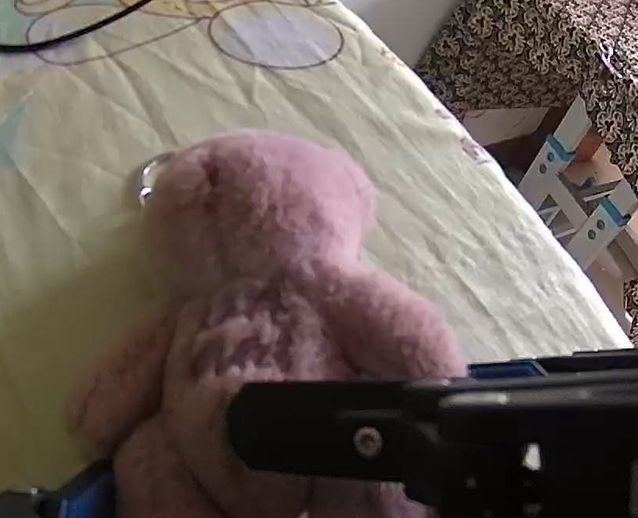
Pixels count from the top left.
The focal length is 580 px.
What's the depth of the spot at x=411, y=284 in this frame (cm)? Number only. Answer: 20.6
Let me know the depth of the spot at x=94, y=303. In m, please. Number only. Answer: 0.180
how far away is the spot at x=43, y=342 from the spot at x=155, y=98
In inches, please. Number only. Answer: 4.7
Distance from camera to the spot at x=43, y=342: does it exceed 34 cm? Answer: no
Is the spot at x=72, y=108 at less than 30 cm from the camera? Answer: yes
